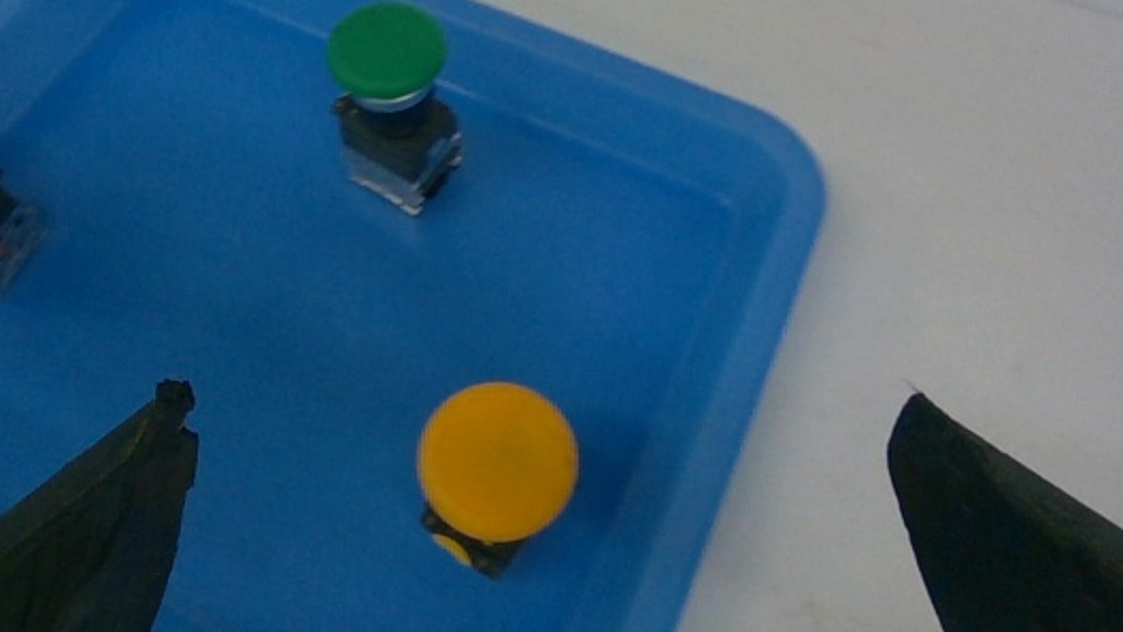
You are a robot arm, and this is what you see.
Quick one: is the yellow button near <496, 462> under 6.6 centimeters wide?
Yes.
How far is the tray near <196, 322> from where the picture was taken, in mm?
320
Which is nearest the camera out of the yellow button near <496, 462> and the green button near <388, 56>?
yellow button
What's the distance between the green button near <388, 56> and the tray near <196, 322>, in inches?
4.9
